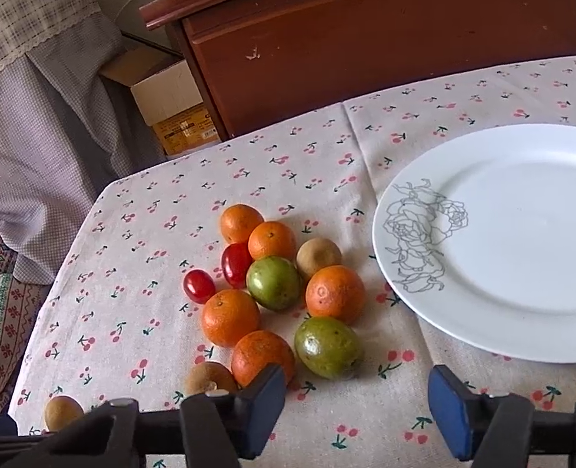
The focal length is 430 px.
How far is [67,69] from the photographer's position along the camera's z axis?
0.541 meters

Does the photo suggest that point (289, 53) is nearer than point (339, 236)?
No

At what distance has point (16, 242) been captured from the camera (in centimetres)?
52.2

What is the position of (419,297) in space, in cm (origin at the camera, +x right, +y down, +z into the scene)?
(6.2, 3.0, 20.1)

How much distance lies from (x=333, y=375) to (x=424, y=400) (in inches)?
1.70

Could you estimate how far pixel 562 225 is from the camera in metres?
0.215

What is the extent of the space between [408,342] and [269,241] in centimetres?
10.5

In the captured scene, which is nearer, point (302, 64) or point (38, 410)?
point (38, 410)

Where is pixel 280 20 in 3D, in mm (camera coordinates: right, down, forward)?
(-14, -217, 410)

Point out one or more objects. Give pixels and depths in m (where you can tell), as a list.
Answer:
- cherry-print tablecloth (567, 405)
- dark wooden cabinet (390, 22): 0.401 m

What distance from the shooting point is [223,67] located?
0.447m

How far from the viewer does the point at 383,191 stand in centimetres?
29.8

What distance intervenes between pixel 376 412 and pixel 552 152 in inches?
8.50

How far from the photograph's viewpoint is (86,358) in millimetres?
275

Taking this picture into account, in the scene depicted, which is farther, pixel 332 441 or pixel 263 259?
pixel 263 259

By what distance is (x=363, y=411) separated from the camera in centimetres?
18.2

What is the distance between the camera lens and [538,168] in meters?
0.258

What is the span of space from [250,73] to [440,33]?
0.669ft
